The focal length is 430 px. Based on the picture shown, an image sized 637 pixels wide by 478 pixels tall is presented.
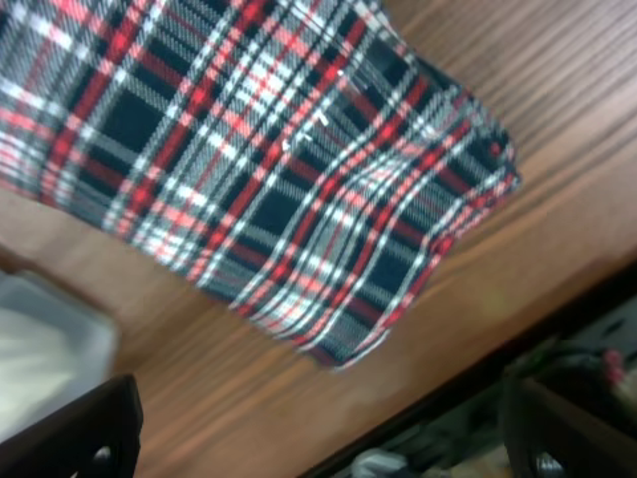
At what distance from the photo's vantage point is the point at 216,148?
18.4 cm

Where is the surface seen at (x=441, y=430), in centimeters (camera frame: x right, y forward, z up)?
(9.4, 32.5, -14.6)

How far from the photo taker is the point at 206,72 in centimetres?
17.2

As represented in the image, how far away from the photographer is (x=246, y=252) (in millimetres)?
209

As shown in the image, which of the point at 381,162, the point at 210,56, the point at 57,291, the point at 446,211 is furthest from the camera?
the point at 57,291

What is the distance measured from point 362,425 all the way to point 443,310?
132 mm

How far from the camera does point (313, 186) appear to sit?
0.669 feet

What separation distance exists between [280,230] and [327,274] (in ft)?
0.117

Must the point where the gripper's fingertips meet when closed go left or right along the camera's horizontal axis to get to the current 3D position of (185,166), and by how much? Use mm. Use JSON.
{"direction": "left", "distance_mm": 60}

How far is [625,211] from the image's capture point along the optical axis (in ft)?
0.895

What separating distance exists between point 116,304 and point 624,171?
1.090 ft

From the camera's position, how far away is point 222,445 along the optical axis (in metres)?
0.362

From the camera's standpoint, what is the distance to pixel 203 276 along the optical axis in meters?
0.214

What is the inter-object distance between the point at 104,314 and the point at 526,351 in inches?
11.66

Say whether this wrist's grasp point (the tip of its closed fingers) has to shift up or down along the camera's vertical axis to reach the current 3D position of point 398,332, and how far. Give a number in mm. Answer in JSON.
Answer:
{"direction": "down", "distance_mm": 33}

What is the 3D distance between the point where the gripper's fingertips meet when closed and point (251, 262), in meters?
0.125

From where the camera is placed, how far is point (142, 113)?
6.95 inches

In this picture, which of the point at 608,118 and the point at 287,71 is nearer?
the point at 287,71

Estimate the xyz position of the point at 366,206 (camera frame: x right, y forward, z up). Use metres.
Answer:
(0.025, 0.222, 0.017)

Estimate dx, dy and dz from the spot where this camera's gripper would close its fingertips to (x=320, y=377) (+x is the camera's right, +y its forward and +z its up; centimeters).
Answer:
(-0.1, 23.4, -7.1)

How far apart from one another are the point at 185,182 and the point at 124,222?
0.112 ft

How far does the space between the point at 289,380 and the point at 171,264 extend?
162 millimetres

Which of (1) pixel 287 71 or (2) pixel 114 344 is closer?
(1) pixel 287 71

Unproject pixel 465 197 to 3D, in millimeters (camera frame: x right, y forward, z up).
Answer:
(76, 220, 22)

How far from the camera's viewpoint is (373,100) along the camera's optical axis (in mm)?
181

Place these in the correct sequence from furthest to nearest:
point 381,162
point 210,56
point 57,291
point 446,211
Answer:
1. point 57,291
2. point 446,211
3. point 381,162
4. point 210,56

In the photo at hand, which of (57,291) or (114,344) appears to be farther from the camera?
(114,344)
